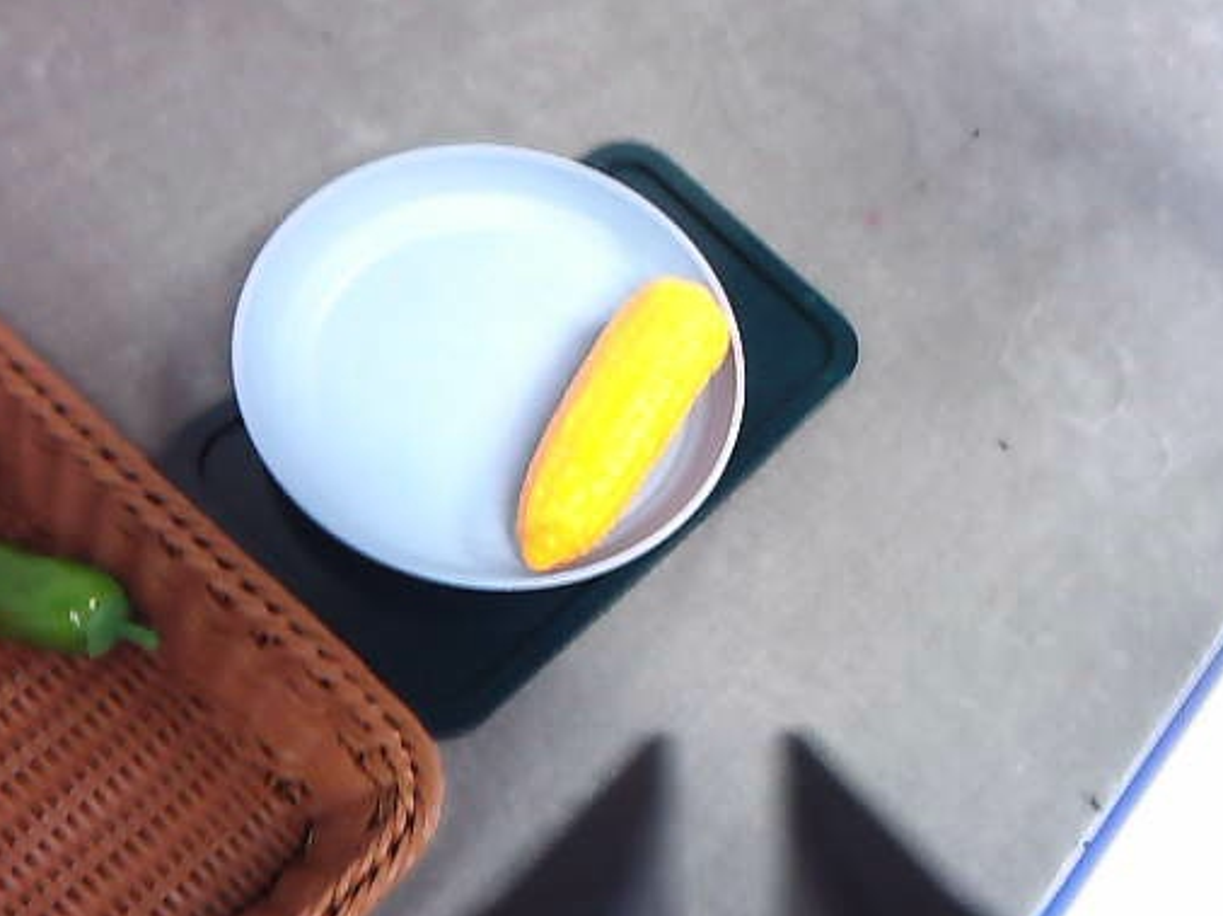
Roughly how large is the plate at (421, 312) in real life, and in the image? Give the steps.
Actual size ≈ 20.1 cm
Edges: (233, 367), (743, 367)
Size in pixels = 743 - 233 = 510 px
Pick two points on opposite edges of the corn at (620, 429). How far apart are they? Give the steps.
Actual size ≈ 4.7 cm
Edges: (565, 394), (660, 455)
Size in pixels = sqrt((660 - 565)^2 + (455 - 394)^2) = 113 px
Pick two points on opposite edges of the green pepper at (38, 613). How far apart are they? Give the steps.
Actual size ≈ 2.9 cm
Edges: (31, 645), (53, 558)
Size in pixels = sqrt((53 - 31)^2 + (645 - 558)^2) = 90 px
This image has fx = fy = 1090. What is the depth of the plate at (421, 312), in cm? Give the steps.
Depth = focal length * actual size / size in pixels = 1090 * 20.1 / 510 = 43.0 cm
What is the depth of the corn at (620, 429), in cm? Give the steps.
Depth = focal length * actual size / size in pixels = 1090 * 4.7 / 113 = 45.3 cm
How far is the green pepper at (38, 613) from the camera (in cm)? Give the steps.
Depth = focal length * actual size / size in pixels = 1090 * 2.9 / 90 = 35.1 cm
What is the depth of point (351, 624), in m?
0.417
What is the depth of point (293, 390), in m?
0.437
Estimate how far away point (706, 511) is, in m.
0.471
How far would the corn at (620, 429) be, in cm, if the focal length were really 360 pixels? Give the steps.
Depth = focal length * actual size / size in pixels = 360 * 4.7 / 113 = 15.0 cm
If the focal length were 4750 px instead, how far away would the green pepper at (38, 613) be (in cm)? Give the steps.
Depth = focal length * actual size / size in pixels = 4750 * 2.9 / 90 = 153.1 cm
